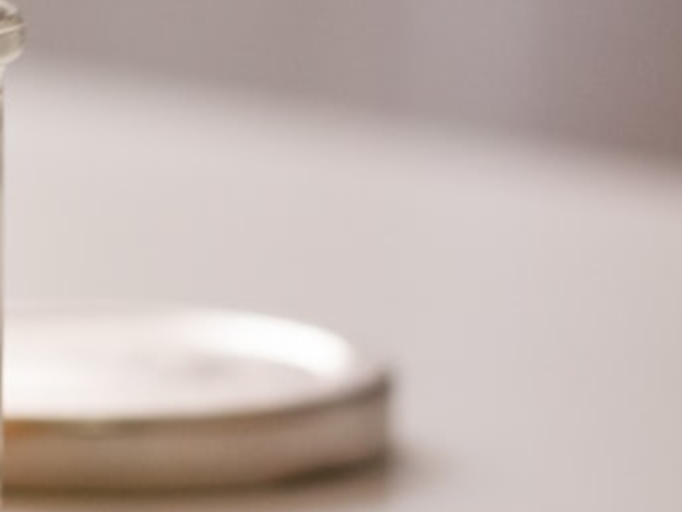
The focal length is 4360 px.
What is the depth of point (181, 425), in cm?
49.4
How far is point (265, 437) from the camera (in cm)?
49.8
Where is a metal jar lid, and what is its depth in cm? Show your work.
Pixel: (183, 399)
Opposite edges: (3, 395), (387, 403)
Span in the image = sqrt((387 - 3)**2 + (403 - 395)**2) = 384 px
Physical span ~ 4.5 cm
Depth = focal length * physical span / span in the image = 4360 * 4.5 / 384 = 51.1 cm
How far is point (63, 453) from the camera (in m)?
0.493
